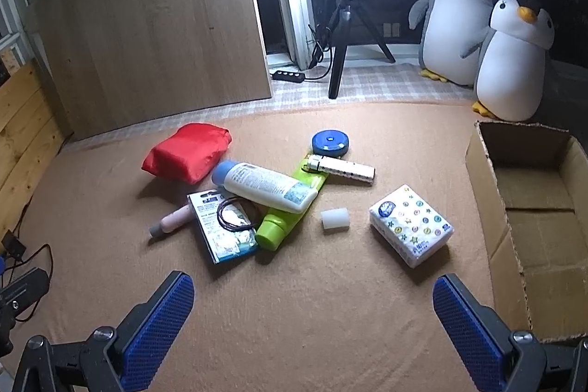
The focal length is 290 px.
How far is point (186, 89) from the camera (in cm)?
49.5
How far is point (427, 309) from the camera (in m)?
0.237
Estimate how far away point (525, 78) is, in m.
0.307
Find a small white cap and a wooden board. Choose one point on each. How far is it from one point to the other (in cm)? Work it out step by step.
Small white cap: pixel (334, 218), depth ≈ 30.3 cm
Wooden board: pixel (150, 31), depth ≈ 41.2 cm
Offset across the image ≈ 46.9 cm
Depth offset = 41.2 - 30.3 = 10.9 cm
Total distance = √(offset across the image² + depth offset²) = √(46.9² + 10.9²) = 48.1 cm
